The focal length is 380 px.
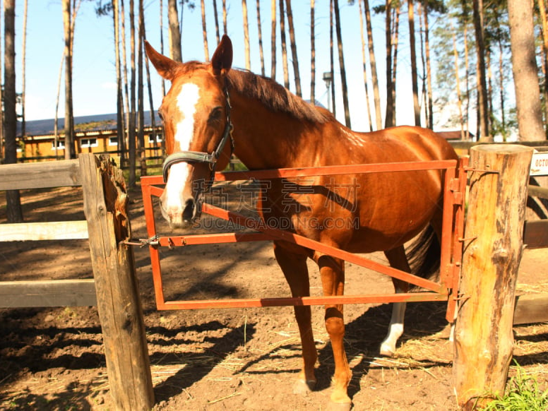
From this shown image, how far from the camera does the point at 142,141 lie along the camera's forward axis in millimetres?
17742

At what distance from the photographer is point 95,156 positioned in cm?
245

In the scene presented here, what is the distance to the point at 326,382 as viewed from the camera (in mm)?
3131

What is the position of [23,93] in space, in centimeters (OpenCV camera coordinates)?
(-1626, -727, 2501)

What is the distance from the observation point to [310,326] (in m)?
3.16

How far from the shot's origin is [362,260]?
2.44m

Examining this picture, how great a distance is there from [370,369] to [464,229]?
1483 millimetres

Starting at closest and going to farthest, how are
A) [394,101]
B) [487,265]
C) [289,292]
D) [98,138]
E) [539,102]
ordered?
[487,265] < [289,292] < [539,102] < [394,101] < [98,138]

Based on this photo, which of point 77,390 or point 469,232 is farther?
point 77,390

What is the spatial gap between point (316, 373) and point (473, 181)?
203 centimetres

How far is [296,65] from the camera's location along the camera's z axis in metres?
16.1

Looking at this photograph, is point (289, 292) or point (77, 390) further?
point (289, 292)

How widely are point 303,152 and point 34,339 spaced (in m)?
3.23

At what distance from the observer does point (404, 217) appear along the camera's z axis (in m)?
3.21

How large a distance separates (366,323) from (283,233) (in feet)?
7.31

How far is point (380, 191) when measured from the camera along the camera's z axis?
3.00 metres

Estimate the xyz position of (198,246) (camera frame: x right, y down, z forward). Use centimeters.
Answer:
(-141, 75, 714)

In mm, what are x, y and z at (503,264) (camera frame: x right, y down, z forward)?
(1375, 354, 2299)

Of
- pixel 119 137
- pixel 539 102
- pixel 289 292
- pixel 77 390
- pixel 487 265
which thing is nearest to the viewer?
pixel 487 265

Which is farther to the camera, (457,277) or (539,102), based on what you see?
(539,102)

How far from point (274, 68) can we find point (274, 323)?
15754 mm

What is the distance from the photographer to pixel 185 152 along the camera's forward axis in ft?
6.41

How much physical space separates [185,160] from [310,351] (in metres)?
1.96
